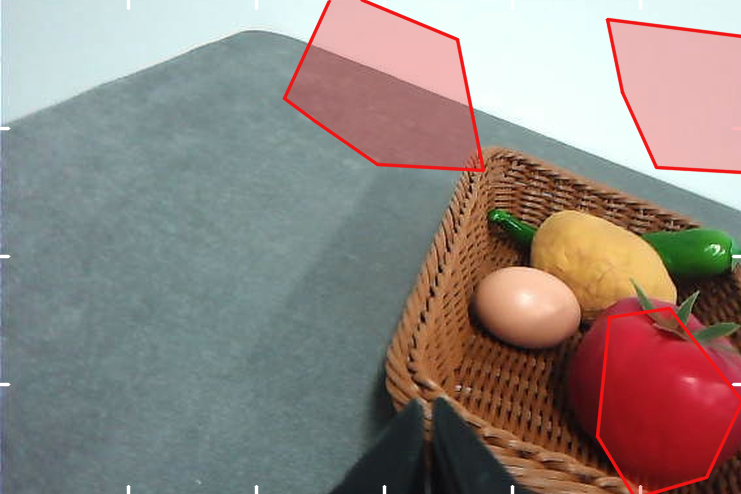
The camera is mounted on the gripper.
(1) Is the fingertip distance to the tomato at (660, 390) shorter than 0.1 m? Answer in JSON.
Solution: {"result": false}
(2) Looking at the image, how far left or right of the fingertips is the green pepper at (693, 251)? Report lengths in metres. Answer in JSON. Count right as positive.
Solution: {"right_m": 0.173}
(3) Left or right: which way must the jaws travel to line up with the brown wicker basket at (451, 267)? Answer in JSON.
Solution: {"result": "right"}
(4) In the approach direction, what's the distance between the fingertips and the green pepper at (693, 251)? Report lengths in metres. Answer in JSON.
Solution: {"result_m": 0.267}
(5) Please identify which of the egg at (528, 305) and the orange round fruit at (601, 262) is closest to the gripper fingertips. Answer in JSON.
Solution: {"result": "egg"}
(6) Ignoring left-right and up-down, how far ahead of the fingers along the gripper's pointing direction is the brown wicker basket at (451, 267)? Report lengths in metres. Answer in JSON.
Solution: {"result_m": 0.164}
